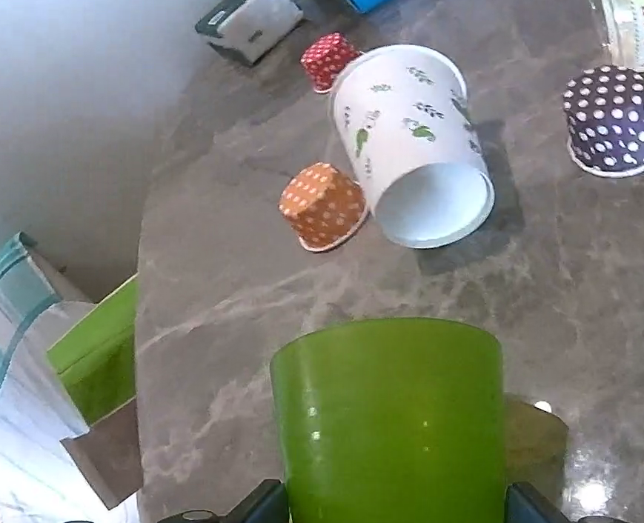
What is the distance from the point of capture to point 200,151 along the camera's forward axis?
54.4 centimetres

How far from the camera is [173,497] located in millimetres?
278

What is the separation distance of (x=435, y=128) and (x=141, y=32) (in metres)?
0.606

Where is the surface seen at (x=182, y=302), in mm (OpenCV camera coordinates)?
(-99, 27, 386)

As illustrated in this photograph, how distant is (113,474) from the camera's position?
0.497 meters

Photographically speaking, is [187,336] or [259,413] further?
[187,336]

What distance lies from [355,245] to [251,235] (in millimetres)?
102

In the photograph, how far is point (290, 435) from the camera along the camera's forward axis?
12.7 centimetres

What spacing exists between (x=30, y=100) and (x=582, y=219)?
29.46 inches

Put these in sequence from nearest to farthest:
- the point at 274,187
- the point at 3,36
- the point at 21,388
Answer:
the point at 274,187
the point at 3,36
the point at 21,388

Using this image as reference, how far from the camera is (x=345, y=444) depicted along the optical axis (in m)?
0.116

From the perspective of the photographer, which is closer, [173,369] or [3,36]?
[173,369]

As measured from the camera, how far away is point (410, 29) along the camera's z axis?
1.369 feet

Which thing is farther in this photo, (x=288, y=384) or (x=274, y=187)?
(x=274, y=187)

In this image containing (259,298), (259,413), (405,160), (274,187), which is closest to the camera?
(405,160)

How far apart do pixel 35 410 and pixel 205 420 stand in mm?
667

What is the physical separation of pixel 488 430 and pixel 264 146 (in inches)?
14.28

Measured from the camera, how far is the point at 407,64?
0.815ft

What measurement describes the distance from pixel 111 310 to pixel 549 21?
1.524 ft

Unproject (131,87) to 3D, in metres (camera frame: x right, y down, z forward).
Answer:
(-0.270, -0.253, 0.726)

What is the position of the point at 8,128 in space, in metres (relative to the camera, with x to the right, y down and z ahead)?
(-0.462, -0.213, 0.708)

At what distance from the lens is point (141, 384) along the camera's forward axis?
0.363 meters

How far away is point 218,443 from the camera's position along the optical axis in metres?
0.277
